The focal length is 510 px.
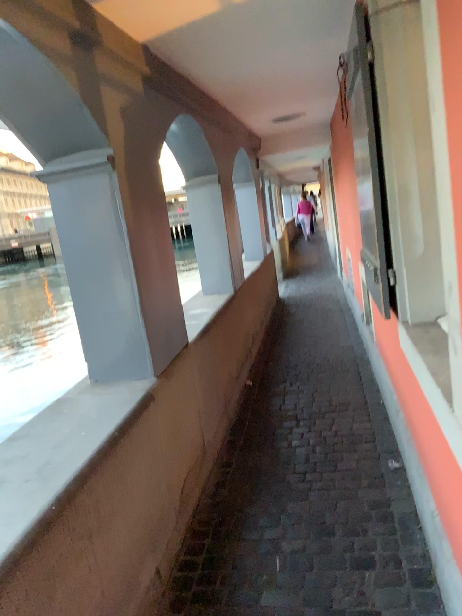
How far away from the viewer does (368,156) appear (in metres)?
2.09

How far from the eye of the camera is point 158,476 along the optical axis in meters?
2.03

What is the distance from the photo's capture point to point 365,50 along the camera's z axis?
2033 millimetres

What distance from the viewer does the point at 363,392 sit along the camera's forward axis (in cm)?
361

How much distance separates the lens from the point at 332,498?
7.80 feet

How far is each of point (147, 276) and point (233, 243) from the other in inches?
90.4

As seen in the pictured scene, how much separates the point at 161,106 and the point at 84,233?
0.94 meters

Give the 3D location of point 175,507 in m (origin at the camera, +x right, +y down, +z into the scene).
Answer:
(-0.23, 0.89, 2.21)

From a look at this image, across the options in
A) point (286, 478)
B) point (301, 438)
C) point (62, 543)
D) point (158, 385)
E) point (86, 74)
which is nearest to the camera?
point (62, 543)

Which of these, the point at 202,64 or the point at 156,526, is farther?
the point at 202,64

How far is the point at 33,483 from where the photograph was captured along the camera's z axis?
57.0 inches

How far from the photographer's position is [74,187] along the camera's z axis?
6.99ft

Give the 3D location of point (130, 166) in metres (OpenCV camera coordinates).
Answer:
(-0.43, -0.58, 2.20)

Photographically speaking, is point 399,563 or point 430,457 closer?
point 430,457

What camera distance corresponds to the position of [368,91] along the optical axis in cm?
204

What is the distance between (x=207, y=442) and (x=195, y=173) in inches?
79.7

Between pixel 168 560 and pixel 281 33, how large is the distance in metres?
2.44

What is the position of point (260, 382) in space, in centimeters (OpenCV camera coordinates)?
(24, 65, 412)

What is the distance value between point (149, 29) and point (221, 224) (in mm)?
2343

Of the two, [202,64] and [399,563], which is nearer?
[399,563]

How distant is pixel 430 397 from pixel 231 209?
3115mm

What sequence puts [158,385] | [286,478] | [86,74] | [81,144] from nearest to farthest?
[86,74] → [81,144] → [158,385] → [286,478]

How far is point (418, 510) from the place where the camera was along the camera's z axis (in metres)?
1.76
